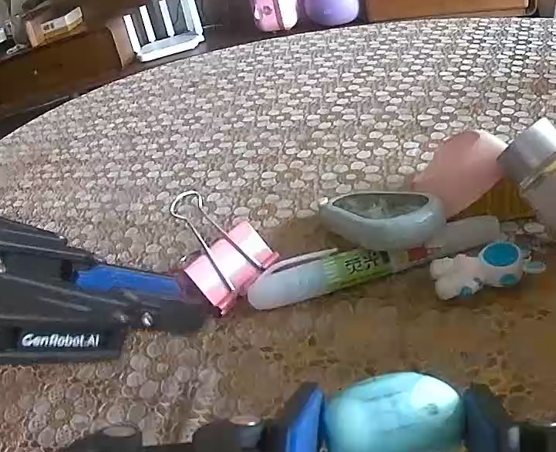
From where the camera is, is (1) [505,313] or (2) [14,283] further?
(1) [505,313]

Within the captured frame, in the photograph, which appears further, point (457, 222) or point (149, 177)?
point (149, 177)

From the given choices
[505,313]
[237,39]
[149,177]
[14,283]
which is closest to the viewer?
[14,283]

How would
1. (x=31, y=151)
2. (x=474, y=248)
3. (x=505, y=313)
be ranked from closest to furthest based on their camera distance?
(x=505, y=313) → (x=474, y=248) → (x=31, y=151)

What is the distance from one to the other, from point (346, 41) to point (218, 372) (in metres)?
0.460

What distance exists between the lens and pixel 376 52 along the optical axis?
0.585 metres

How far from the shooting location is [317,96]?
1.725 feet

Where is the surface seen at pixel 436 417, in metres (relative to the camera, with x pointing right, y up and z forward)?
(0.033, -0.041, 0.114)

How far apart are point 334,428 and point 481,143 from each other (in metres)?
0.235

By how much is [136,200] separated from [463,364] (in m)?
0.292

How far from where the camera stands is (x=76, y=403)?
0.286 metres

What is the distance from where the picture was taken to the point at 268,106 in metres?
0.527

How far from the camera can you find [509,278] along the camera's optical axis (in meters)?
0.268

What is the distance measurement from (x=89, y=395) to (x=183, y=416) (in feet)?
0.201

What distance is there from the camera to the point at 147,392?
0.282 meters

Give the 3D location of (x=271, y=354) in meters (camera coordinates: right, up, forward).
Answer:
(-0.004, -0.064, 0.284)

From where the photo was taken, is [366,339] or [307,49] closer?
[366,339]

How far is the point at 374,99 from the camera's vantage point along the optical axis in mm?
489

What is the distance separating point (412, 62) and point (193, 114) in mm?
221

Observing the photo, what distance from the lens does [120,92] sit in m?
0.677

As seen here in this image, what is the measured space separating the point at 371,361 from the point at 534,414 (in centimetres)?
8.1

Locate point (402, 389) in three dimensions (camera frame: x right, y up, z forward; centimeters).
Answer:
(2.7, -3.6, 12.0)

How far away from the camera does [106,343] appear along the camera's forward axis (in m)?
0.216
